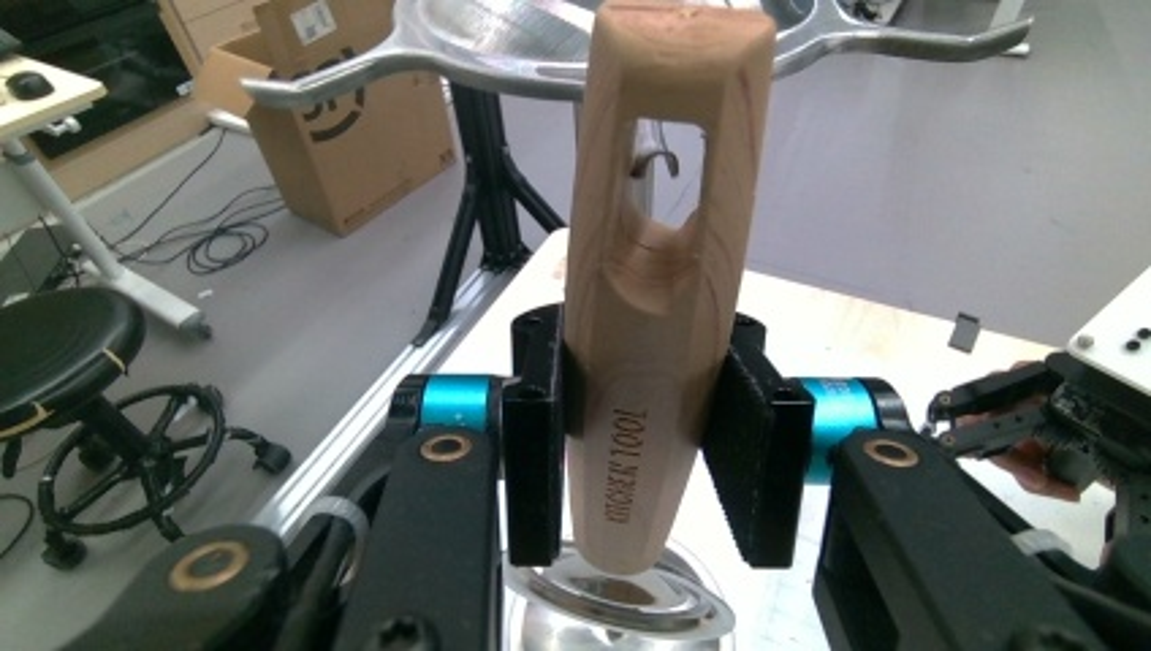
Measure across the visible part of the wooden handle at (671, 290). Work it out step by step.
True size ~ 2.5 cm
Edge pixels: (567, 276), (734, 299)
Size in pixels = sqrt((734 - 567)**2 + (299 - 276)**2) = 169 px
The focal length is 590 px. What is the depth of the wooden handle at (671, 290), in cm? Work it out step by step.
Depth = focal length * true size / size in pixels = 590 * 2.5 / 169 = 8.7 cm
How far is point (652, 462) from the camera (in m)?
0.10
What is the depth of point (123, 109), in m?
2.21
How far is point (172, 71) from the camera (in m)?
2.31
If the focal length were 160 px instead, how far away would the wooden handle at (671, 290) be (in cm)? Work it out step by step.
Depth = focal length * true size / size in pixels = 160 * 2.5 / 169 = 2.4 cm
